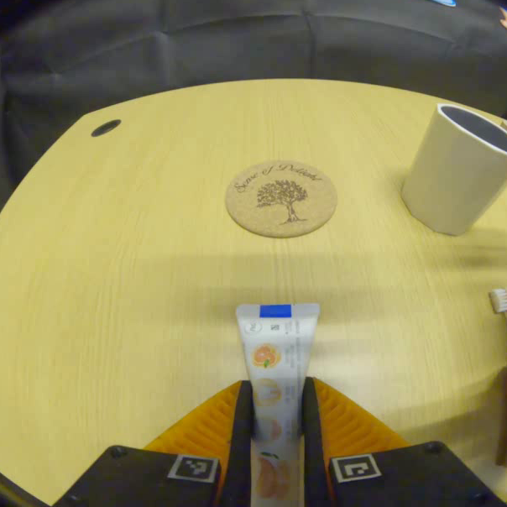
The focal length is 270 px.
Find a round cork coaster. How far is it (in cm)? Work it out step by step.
Position in the image: (282, 192)
Opposite edges: (226, 198), (336, 198)
Size in the image = 336 - 226 = 110 px
True size ≈ 11.7 cm
Distance = focal length * true size / size in the image = 270 * 11.7 / 110 = 28.7 cm
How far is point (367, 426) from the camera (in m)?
0.092
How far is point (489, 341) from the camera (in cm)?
19.3
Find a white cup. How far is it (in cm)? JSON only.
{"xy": [473, 157], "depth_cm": 16.2}
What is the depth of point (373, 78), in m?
0.447
